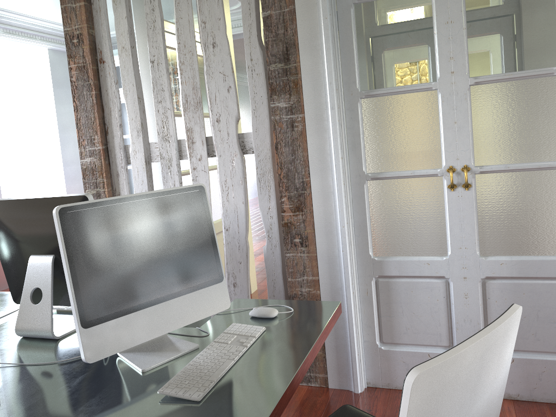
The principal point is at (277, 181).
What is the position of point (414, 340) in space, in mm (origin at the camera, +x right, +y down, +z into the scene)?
(691, 808, 2441)

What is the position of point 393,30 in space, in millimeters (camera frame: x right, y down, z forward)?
(558, -726, 2313)

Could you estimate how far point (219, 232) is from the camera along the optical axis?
398cm

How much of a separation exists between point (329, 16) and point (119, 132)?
4.65 ft

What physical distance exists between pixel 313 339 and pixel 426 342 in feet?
4.00

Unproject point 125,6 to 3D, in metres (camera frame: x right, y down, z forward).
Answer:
(-0.89, -1.01, 2.79)

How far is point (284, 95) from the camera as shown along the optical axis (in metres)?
2.47

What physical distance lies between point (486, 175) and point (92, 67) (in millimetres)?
2263

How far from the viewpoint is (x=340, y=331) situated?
251 centimetres

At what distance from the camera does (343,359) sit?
8.27 ft

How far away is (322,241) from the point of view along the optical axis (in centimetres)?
249

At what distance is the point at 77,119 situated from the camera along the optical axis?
2.94 metres

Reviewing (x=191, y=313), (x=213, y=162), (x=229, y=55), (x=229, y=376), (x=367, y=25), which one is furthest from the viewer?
(x=213, y=162)

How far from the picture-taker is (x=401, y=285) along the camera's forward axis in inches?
95.8

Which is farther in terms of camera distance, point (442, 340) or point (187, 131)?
point (187, 131)

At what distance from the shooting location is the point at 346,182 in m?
2.41

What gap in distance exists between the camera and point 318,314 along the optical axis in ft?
5.38

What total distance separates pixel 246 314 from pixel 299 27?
1.45 m

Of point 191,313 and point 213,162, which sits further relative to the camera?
point 213,162

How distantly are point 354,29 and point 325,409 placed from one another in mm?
1881

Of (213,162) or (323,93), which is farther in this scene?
(213,162)

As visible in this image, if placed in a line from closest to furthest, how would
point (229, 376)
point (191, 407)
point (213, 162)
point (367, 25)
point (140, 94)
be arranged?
point (191, 407) < point (229, 376) < point (367, 25) < point (140, 94) < point (213, 162)

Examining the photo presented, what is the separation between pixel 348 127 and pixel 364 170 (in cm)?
23
